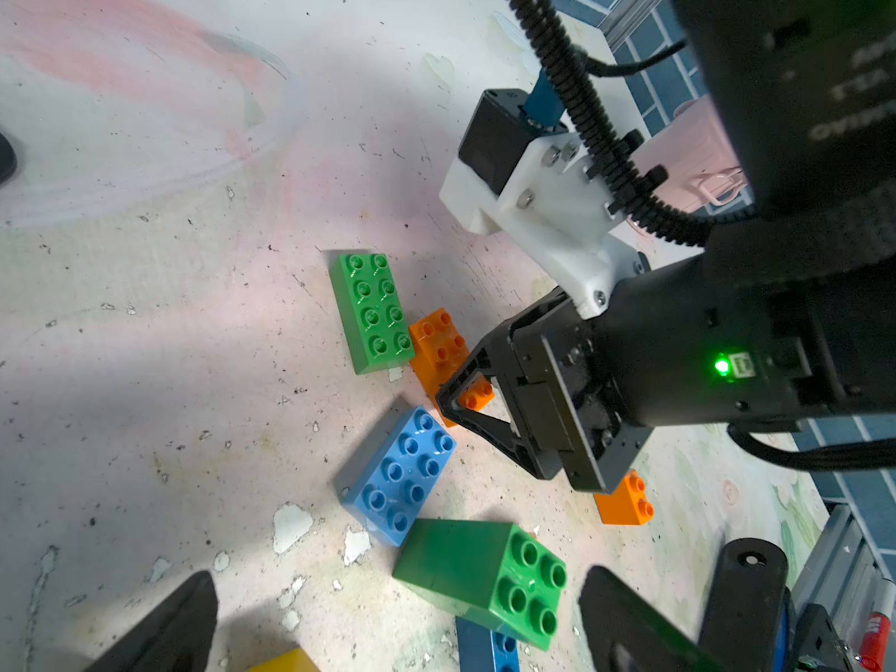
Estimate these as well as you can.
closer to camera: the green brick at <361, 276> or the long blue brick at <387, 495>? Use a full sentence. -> Of the green brick at <361, 276> and the long blue brick at <387, 495>, nearest the camera position is the long blue brick.
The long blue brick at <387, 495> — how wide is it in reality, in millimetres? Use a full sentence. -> Side to side, the width of the long blue brick at <387, 495> is about 34 mm.
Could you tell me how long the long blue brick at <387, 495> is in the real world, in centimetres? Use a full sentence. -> The actual length of the long blue brick at <387, 495> is close to 6.4 cm.
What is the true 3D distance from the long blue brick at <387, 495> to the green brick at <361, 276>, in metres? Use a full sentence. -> Measured point to point, the long blue brick at <387, 495> and the green brick at <361, 276> are 0.114 m apart.
